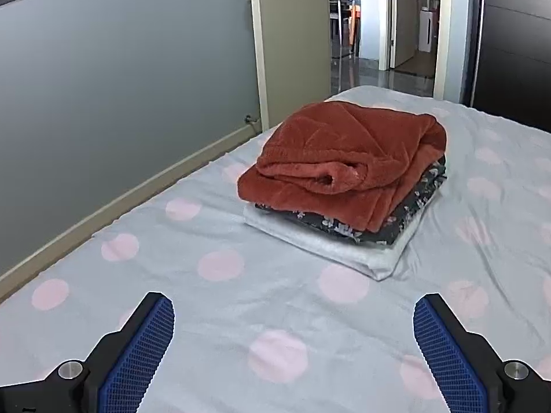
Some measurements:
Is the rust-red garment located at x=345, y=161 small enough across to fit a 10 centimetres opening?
No
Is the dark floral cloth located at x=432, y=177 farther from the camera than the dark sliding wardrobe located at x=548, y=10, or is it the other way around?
The dark sliding wardrobe
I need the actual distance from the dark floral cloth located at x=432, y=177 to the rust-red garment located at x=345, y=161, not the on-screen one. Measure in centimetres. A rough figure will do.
20 centimetres
